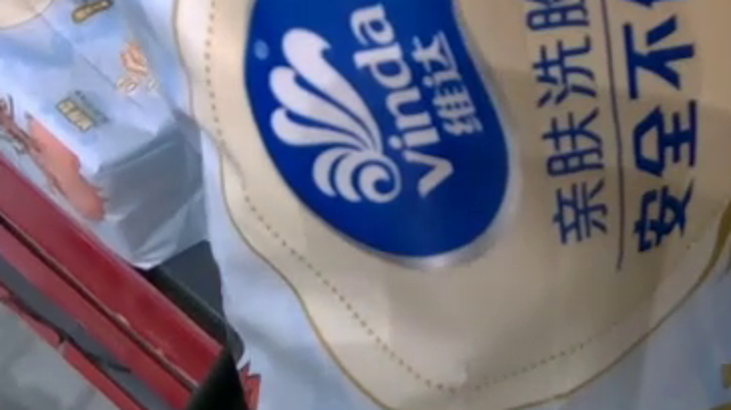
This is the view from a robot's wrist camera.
Verify: the surface at (x=7, y=282) has smaller depth from the camera than the surface at (x=61, y=234). (Y/N)
Answer:
N
Verify: the surface at (x=209, y=320) has smaller depth from the camera than the surface at (x=27, y=21). (Y/N)
Answer:
N
What's the distance to the surface at (x=195, y=236) from the camera position in cm?
Answer:
37.6
How far away from the viewer does the surface at (x=165, y=216) sit in cm?
Answer:
34.8
